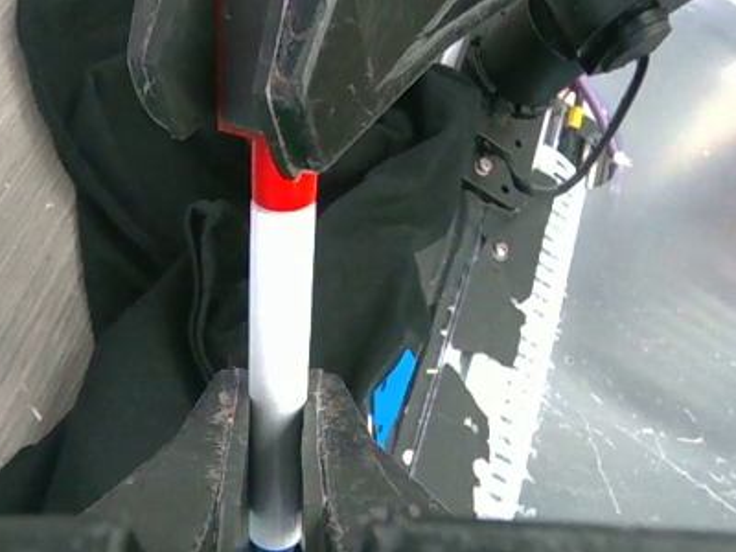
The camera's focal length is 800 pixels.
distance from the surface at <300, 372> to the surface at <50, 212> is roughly 11.4 in
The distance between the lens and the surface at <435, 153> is 15.3 in.
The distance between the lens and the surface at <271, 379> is 4.7 in.
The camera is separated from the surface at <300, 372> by 4.7 in.
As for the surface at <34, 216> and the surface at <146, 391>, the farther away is the surface at <34, 216>.
